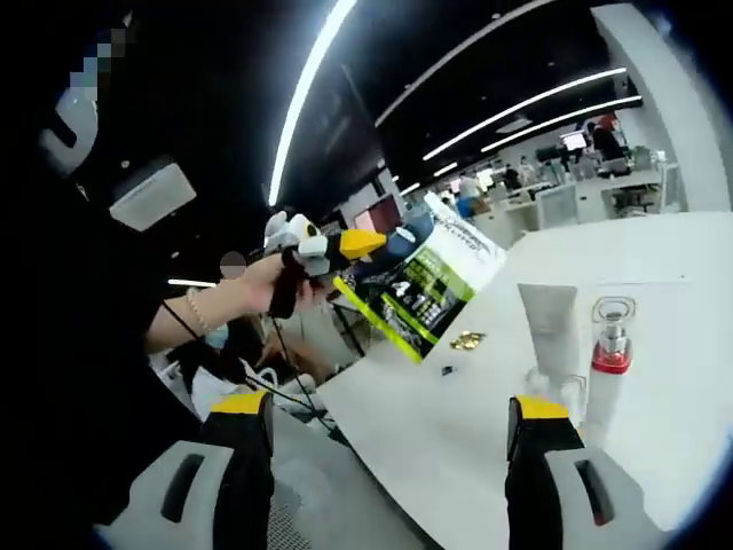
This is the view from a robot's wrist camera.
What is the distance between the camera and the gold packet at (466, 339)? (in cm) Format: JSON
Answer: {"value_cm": 48.9}
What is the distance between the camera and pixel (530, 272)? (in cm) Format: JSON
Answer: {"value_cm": 63.6}
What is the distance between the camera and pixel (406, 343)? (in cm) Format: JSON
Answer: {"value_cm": 22.0}
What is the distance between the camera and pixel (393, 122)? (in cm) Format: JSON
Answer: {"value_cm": 333.6}
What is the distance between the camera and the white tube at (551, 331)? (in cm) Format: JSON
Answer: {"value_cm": 16.5}
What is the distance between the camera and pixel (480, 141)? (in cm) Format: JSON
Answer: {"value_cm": 447.8}
